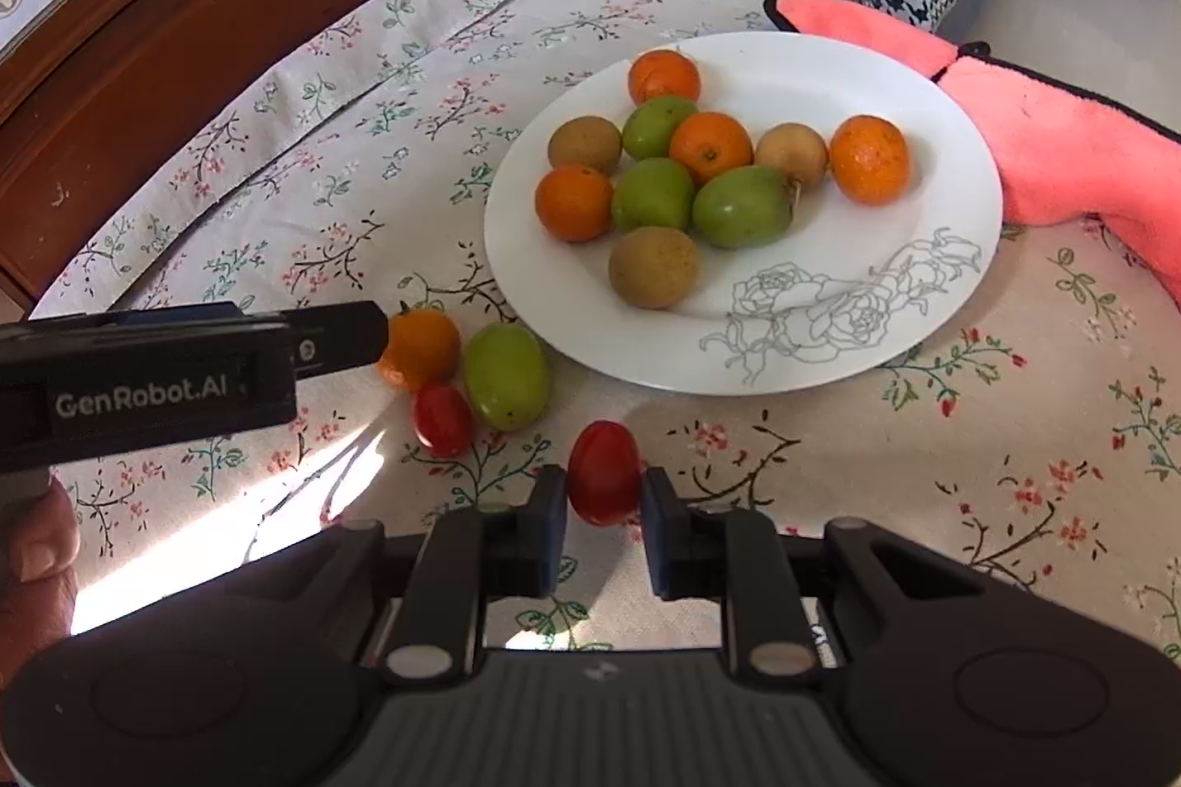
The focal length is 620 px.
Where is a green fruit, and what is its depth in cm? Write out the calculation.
Pixel: (509, 374)
Edges: (488, 325), (525, 426)
Span in pixels = √((525 − 488)² + (426 − 325)²) = 108 px
True span ≈ 3.4 cm
Depth = focal length × true span ÷ span in pixels = 620 × 3.4 ÷ 108 = 19.5 cm
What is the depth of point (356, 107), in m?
0.366
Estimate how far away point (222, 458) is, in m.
0.221
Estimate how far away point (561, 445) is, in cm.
19.4
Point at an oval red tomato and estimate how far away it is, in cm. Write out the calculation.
Pixel: (605, 471)
Edges: (599, 526), (611, 422)
Span in pixels = √((611 − 599)² + (526 − 422)²) = 105 px
True span ≈ 2.4 cm
Depth = focal length × true span ÷ span in pixels = 620 × 2.4 ÷ 105 = 14.2 cm
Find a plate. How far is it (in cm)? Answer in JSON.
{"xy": [922, 112], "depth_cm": 22.3}
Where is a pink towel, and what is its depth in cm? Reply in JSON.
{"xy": [1106, 168], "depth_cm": 16.6}
